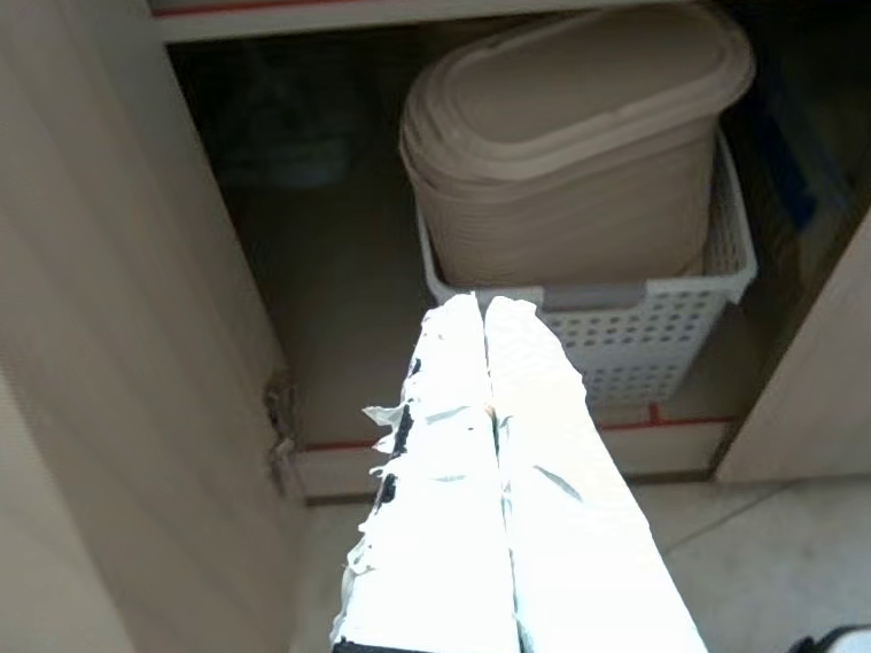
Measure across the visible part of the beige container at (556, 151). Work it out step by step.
Actual size ≈ 22.2 cm
Endpoints: (406, 165), (714, 137)
Size in the image = √((714 − 406)² + (165 − 137)²) = 309 px
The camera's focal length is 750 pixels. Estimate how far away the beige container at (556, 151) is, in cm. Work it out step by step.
Distance = focal length × actual size ÷ size in the image = 750 × 22.2 ÷ 309 = 53.9 cm
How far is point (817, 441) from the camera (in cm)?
66.1
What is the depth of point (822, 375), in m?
0.57
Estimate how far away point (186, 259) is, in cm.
46.3
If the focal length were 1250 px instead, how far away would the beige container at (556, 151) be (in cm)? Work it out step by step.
Distance = focal length × actual size ÷ size in the image = 1250 × 22.2 ÷ 309 = 89.8 cm
